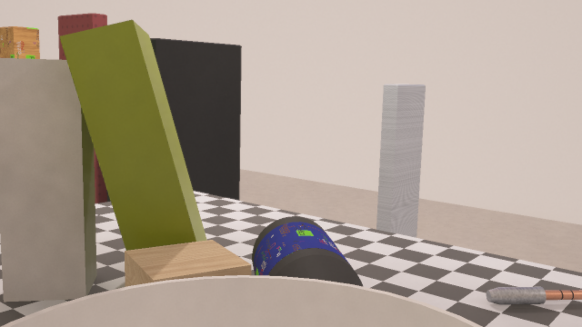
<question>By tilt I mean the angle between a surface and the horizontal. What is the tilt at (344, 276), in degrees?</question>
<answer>approx. 46 degrees</answer>
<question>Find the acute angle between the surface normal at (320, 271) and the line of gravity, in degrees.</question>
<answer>approx. 31 degrees</answer>
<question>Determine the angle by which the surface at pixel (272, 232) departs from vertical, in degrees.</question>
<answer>approx. 54 degrees</answer>
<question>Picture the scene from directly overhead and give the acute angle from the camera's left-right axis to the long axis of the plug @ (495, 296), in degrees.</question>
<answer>approx. 6 degrees</answer>
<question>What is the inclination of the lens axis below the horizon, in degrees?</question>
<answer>approx. 8 degrees</answer>
